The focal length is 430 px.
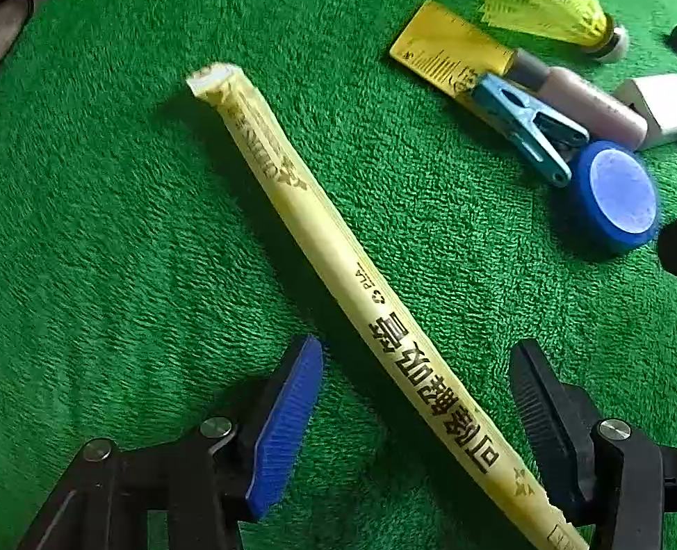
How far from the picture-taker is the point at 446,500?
0.422 ft

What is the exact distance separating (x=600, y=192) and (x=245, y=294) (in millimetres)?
139

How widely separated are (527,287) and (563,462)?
0.088 metres

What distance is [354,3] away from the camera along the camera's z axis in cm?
17.0

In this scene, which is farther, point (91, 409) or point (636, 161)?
point (636, 161)

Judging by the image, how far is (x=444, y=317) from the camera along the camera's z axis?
0.143 m

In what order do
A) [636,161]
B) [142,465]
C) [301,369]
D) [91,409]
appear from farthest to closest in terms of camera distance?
[636,161] > [91,409] > [301,369] > [142,465]

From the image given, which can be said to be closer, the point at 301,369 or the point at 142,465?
the point at 142,465

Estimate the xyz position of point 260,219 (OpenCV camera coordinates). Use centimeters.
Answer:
(-2.7, -1.9, 14.5)

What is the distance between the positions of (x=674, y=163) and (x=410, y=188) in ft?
0.503

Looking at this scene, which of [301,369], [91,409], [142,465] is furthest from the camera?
[91,409]

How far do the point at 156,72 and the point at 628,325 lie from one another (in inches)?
8.87

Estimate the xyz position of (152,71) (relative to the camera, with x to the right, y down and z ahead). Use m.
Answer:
(-0.083, -0.082, 0.154)

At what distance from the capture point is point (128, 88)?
0.152 m

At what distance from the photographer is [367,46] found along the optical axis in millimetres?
165

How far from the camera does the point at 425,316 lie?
0.467ft

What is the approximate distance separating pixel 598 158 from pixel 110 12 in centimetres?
23.8

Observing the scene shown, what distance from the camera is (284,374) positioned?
10.2 centimetres

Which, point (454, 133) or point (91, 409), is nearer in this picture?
point (91, 409)

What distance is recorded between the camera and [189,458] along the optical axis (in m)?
0.074

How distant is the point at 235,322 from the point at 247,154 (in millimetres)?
56

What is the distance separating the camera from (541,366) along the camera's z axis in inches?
3.76

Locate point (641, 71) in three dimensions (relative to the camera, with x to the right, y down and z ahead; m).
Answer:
(0.173, -0.118, 0.181)
